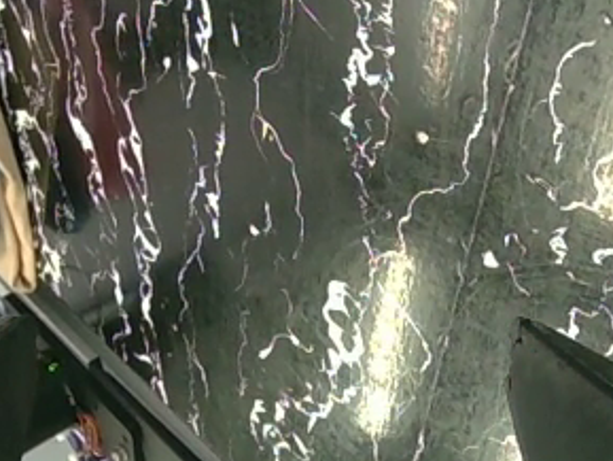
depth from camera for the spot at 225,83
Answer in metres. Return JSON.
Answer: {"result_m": 0.369}
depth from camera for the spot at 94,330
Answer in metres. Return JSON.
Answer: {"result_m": 0.612}
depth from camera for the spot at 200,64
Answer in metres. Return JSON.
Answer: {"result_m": 0.377}
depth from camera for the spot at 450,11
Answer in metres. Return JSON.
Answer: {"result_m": 0.265}
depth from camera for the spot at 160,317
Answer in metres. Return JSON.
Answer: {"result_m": 0.515}
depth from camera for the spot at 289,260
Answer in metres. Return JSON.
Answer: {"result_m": 0.385}
